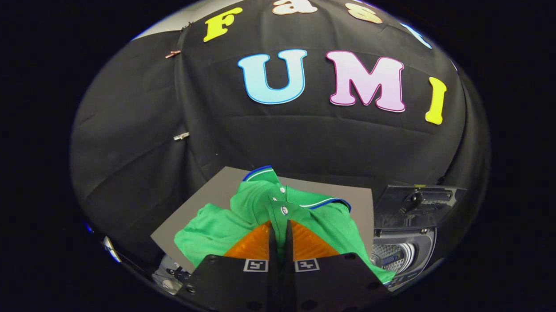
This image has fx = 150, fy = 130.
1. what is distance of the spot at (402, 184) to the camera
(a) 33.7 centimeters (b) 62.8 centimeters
(b)
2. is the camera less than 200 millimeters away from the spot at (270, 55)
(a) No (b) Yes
(a)
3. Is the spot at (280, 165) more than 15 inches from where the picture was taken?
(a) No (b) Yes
(b)
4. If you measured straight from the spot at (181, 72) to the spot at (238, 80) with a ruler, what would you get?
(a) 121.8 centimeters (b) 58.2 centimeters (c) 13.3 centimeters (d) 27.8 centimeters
(b)
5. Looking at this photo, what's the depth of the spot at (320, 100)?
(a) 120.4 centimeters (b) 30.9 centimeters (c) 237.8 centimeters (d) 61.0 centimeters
(d)
